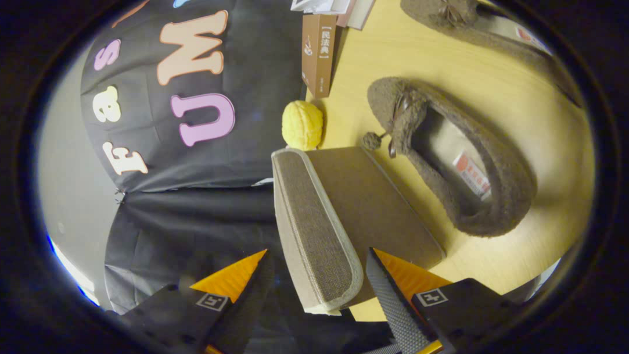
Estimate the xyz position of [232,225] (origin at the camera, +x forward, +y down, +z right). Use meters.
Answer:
(0.878, 0.278, -0.417)

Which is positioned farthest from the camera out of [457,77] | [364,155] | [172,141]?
[172,141]

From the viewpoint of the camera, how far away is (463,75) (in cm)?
13.3

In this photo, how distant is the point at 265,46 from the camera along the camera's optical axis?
61.6 cm

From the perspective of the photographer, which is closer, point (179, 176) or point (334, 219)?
point (334, 219)

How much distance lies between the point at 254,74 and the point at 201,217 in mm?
865

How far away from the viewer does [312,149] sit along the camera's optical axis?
589 mm

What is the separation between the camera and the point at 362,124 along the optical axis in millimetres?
371

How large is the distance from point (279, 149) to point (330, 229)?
942mm

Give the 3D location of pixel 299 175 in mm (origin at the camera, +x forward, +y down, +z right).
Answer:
(264, -3, -20)

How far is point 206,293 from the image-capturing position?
0.224 ft

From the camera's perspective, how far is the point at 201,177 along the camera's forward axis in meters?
1.097

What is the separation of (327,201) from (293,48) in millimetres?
815

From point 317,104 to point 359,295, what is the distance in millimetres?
600

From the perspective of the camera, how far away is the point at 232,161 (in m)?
1.065

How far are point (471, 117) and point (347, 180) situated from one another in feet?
0.640

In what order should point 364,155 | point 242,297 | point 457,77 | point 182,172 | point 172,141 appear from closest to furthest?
point 242,297 < point 457,77 < point 364,155 < point 172,141 < point 182,172

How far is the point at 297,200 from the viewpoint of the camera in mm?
226

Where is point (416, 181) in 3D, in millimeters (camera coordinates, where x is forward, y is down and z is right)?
(252, 7, 149)

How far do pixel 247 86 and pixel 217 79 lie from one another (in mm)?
158

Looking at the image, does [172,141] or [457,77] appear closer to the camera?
[457,77]

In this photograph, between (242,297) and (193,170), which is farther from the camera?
(193,170)

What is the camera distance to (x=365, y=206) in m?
0.238
